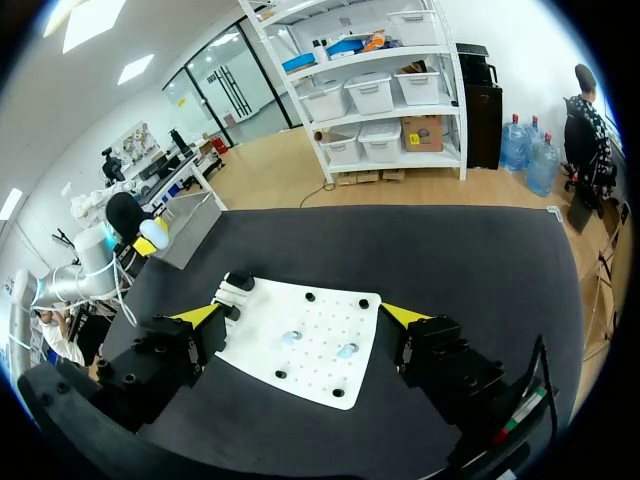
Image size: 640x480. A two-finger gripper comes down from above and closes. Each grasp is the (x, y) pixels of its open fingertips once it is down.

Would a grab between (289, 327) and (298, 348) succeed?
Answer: Yes

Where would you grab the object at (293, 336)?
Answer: [[287, 329], [296, 347]]

